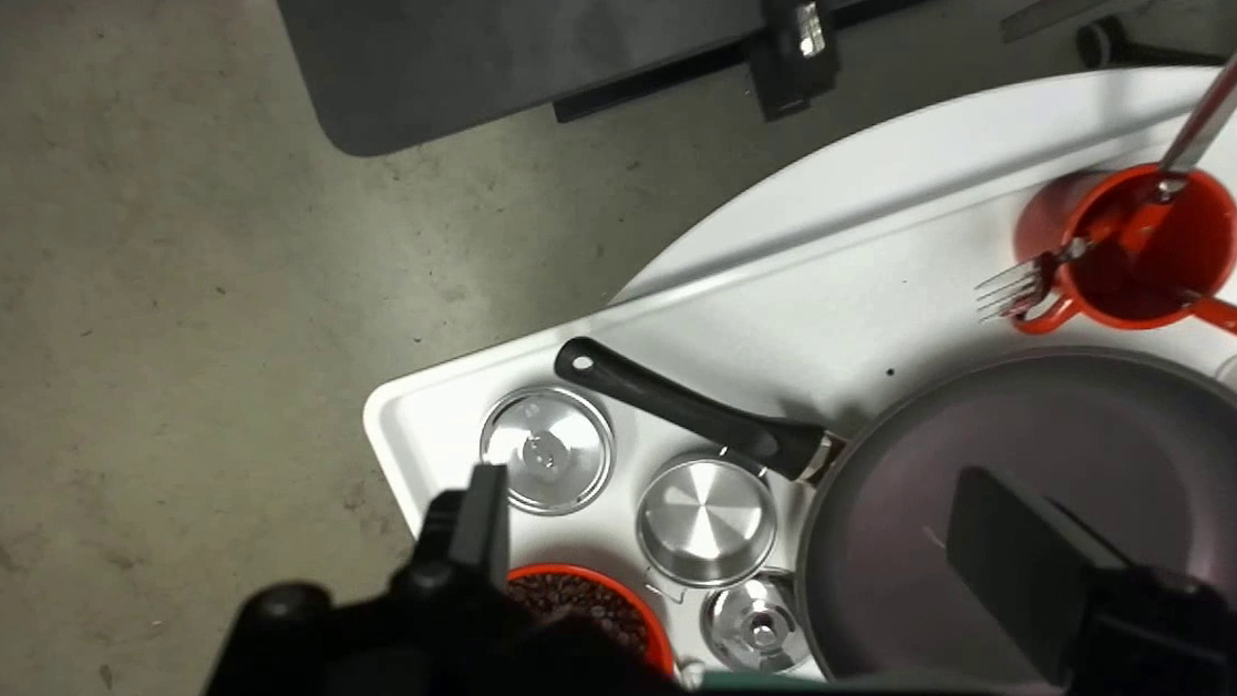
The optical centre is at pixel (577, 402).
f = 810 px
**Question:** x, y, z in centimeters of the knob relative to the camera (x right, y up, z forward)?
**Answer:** [14.2, -17.5, 61.4]

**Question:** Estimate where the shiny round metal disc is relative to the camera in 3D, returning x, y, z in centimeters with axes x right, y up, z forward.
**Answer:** [-1.8, -3.6, 58.5]

